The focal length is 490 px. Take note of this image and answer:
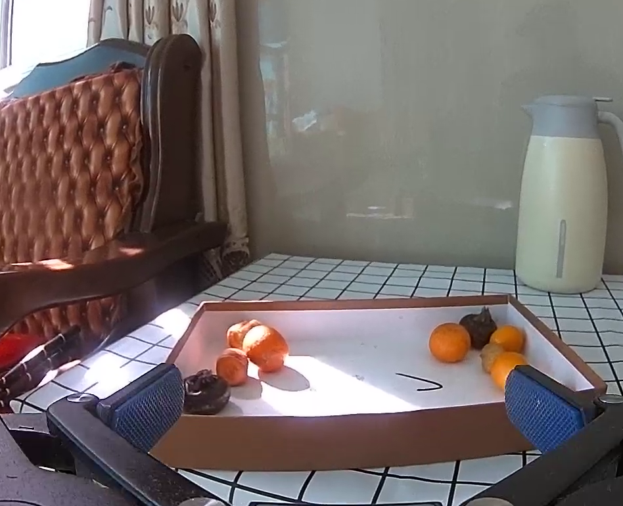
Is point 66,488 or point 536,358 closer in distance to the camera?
point 66,488

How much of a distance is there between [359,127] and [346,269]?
240 mm

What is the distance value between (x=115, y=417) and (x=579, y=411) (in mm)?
103

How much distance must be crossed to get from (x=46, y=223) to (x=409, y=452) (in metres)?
0.768

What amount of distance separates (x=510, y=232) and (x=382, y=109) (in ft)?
0.955

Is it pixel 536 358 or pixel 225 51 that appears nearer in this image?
pixel 536 358

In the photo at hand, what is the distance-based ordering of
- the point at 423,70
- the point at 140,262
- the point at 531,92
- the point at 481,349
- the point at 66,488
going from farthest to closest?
the point at 423,70 → the point at 531,92 → the point at 140,262 → the point at 481,349 → the point at 66,488

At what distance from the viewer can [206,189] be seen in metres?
0.871

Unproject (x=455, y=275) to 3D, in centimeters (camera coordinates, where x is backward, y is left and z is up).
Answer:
(-72.2, -21.7, -3.4)

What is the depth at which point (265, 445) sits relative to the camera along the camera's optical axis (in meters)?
0.304

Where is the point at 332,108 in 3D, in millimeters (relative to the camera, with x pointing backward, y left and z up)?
(-816, -34, 247)

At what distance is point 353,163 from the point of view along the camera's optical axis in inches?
32.47

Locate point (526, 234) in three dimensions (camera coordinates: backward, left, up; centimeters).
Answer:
(-63.7, -29.6, 2.6)

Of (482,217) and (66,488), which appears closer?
(66,488)

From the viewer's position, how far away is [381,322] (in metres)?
0.499

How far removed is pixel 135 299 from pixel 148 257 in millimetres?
109

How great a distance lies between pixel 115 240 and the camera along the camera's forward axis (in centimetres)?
69.7

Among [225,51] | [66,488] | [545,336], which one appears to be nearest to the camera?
[66,488]

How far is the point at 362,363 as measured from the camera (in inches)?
17.93

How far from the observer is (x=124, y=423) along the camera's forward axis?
4.06 inches

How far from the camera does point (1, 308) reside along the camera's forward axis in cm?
42.9

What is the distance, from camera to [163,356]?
0.489 m

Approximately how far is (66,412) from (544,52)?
2.588 ft
